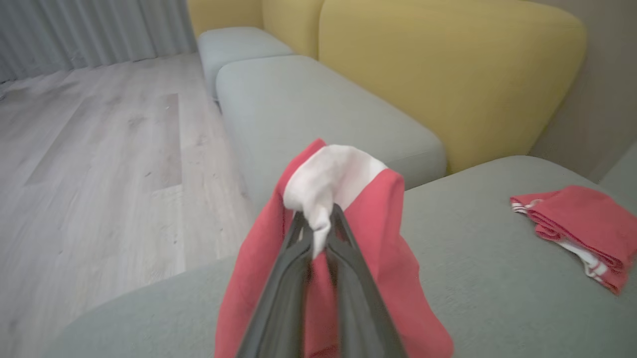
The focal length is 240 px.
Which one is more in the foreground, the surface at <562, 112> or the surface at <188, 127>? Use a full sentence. The surface at <562, 112> and the surface at <188, 127> differ in depth, and the closer of them is the surface at <562, 112>.
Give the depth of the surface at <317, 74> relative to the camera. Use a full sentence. The range from the camera to the surface at <317, 74> is 1.101 metres.
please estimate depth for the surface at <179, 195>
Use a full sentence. The surface at <179, 195> appears at a camera distance of 1.036 metres.
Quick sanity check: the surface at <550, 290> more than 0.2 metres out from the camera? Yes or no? Yes.
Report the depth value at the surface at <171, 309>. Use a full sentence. The depth of the surface at <171, 309> is 0.329 metres.
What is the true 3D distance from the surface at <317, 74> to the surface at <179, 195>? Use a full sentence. The vector from the surface at <317, 74> to the surface at <179, 195> has a length of 0.808 metres.
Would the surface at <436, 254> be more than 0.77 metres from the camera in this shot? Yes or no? No.
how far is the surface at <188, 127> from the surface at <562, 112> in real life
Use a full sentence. The real-world distance between the surface at <562, 112> and the surface at <188, 127> is approximately 1.731 metres.
